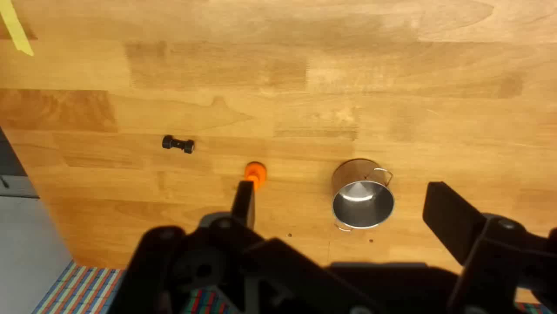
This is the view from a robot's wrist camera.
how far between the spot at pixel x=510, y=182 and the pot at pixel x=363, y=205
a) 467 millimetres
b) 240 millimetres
b
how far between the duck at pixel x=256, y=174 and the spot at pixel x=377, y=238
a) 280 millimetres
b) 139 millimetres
a
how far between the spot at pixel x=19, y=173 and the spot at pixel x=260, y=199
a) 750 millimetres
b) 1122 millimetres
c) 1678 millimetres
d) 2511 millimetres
c
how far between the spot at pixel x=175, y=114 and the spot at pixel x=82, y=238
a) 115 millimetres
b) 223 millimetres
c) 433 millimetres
c
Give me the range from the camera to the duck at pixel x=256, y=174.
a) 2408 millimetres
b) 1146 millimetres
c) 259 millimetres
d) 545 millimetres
d
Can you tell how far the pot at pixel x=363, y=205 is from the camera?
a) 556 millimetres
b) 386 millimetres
a
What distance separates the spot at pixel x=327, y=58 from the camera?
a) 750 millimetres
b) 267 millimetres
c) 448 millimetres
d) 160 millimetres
c
